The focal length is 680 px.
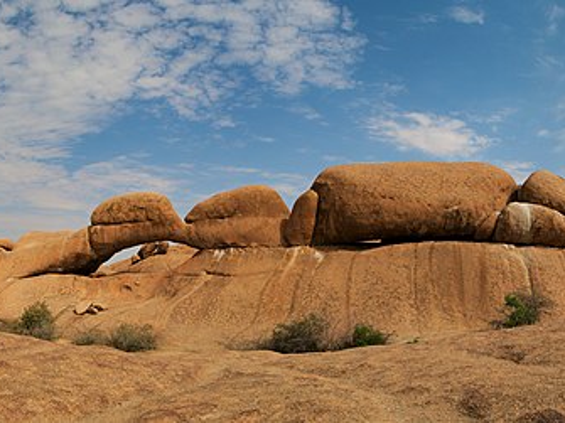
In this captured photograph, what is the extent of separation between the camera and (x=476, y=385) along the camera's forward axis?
775 cm

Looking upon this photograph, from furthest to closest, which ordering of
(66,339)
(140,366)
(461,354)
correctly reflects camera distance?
(66,339), (461,354), (140,366)

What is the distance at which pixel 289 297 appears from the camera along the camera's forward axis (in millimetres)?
21729

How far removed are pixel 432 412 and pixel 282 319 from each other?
14.0 m

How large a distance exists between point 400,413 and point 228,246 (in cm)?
1746

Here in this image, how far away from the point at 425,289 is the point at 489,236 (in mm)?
3222

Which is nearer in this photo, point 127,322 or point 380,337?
point 380,337

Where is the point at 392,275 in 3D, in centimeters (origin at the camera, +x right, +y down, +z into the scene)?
(344, 203, 2115)

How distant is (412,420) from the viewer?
687 centimetres

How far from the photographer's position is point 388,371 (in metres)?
9.60

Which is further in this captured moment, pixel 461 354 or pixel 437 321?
pixel 437 321

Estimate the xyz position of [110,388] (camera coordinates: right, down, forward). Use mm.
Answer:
(-1847, 1962, 8052)

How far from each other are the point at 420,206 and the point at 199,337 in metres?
7.98

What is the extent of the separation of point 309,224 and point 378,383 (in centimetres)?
1461

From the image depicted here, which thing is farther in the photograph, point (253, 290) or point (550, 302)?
point (253, 290)

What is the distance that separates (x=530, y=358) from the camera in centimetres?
1011

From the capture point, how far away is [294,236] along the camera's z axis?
23.5m

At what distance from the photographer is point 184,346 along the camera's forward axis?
1986cm

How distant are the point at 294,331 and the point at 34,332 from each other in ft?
25.2

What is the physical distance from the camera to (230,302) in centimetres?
2207

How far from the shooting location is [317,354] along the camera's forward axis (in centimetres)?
1245

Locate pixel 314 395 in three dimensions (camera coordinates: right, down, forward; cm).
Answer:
(36, 200, 747)

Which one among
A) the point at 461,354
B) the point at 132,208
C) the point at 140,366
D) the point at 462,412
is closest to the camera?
the point at 462,412
